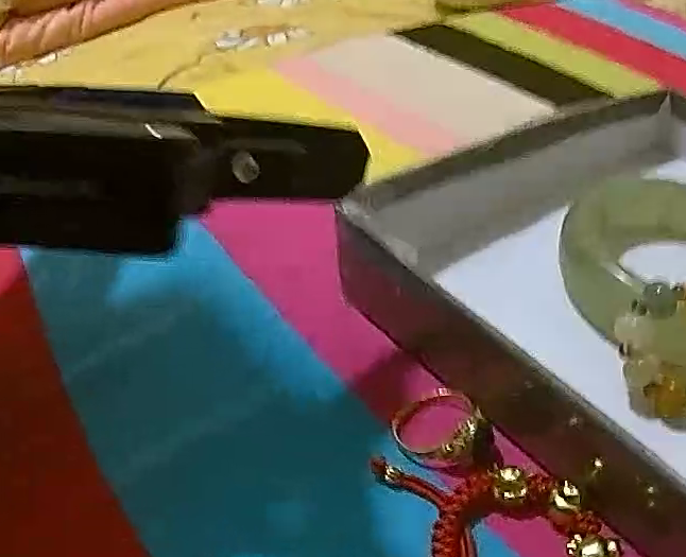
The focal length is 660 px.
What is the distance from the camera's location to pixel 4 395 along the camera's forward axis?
0.182m

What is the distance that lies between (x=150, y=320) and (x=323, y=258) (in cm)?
5.9

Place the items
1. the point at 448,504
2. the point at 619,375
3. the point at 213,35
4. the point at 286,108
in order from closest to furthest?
1. the point at 448,504
2. the point at 619,375
3. the point at 286,108
4. the point at 213,35

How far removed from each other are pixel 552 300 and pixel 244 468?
101 millimetres

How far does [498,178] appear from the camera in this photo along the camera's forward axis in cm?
21.2

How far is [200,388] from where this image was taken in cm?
17.5

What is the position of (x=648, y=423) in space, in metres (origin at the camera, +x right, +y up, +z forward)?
(0.077, -0.035, 0.151)

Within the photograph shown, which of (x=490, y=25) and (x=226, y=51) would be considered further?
(x=226, y=51)

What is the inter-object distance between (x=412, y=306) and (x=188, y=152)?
8.3cm

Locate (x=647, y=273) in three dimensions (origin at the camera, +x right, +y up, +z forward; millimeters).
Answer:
(97, 5, 197)

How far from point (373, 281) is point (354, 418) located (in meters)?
0.038

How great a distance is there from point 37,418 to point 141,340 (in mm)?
40

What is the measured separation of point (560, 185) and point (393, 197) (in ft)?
0.252

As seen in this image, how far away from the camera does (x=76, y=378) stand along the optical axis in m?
0.184

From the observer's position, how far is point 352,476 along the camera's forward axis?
0.487ft

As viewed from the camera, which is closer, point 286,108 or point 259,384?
point 259,384

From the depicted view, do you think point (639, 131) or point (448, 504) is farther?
point (639, 131)

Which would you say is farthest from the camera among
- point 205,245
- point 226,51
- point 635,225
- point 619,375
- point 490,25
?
point 226,51

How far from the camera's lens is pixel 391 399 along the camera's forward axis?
166 mm

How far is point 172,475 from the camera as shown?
0.153 m

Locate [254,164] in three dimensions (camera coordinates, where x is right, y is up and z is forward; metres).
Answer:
(-0.018, 0.024, 0.134)

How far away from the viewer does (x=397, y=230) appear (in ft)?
0.636

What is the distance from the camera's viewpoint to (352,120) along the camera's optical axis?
0.978 feet
